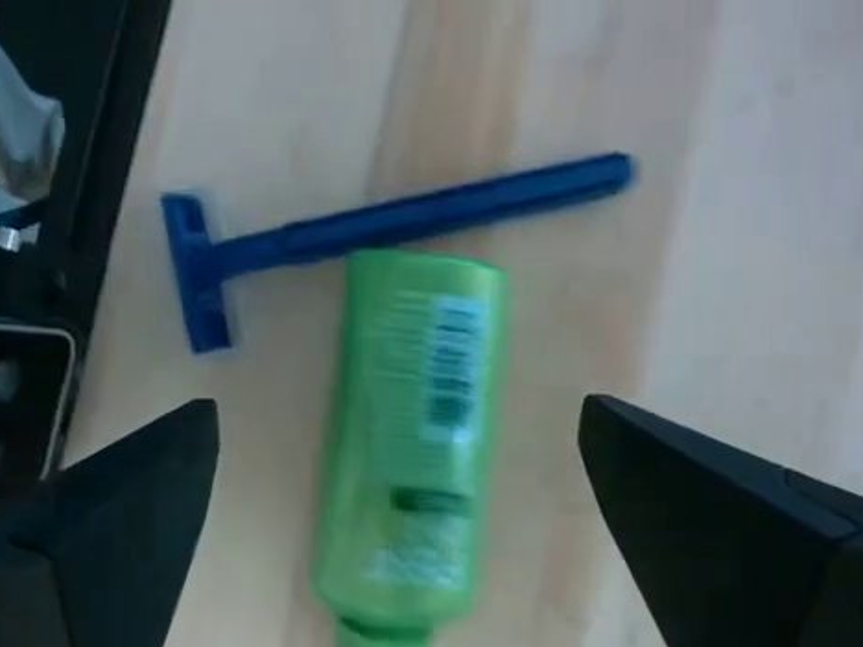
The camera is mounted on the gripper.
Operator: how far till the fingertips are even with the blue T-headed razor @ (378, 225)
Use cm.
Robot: around 4.5 cm
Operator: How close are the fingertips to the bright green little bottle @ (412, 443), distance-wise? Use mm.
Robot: around 12 mm
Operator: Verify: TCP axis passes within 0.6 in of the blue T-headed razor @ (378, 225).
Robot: no
